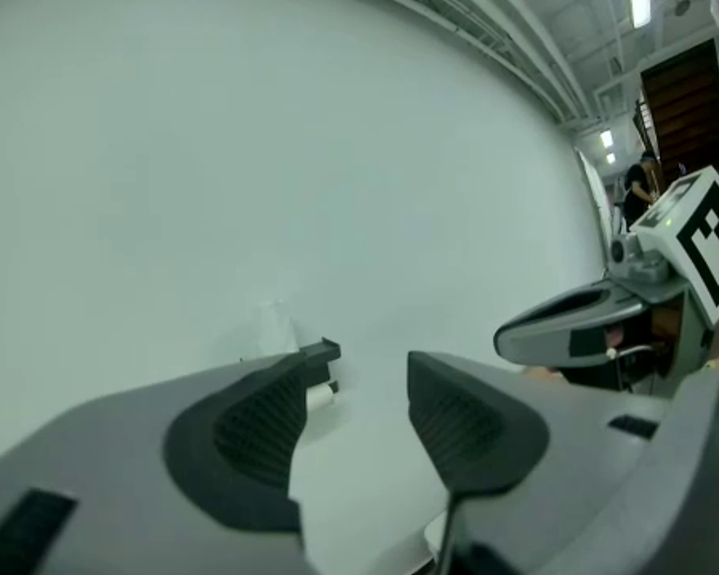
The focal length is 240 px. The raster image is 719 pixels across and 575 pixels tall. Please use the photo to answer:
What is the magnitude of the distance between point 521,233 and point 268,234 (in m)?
1.172

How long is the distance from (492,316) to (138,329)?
0.997 meters

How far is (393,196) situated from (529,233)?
95.0 centimetres

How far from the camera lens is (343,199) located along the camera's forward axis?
1.804 feet

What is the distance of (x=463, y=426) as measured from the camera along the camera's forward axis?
0.259ft

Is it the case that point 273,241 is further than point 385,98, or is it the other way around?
point 385,98

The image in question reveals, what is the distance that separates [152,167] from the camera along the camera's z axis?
1.094ft

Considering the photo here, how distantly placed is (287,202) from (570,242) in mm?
2275

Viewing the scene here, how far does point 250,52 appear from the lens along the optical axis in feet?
1.371

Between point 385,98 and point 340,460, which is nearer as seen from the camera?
point 340,460

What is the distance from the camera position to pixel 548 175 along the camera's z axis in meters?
1.523

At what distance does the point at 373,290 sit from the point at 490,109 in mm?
1396

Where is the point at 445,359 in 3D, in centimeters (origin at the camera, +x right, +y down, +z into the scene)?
(4.0, 3.5, 11.1)

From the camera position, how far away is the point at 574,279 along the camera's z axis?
1.582 metres

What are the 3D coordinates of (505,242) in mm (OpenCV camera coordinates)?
(637, -176, 951)

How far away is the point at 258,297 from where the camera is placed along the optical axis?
442mm

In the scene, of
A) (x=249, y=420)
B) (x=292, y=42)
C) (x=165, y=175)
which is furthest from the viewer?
(x=292, y=42)

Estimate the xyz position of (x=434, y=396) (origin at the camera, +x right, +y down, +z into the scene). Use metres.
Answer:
(0.032, 0.048, 0.101)

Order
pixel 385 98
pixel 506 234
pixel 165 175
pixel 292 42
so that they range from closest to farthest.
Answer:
pixel 165 175 → pixel 292 42 → pixel 385 98 → pixel 506 234

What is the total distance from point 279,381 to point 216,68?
2.279 feet

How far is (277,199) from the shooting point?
1.530ft

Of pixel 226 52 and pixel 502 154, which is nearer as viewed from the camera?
pixel 226 52

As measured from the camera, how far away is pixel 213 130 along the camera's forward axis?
39.1 centimetres
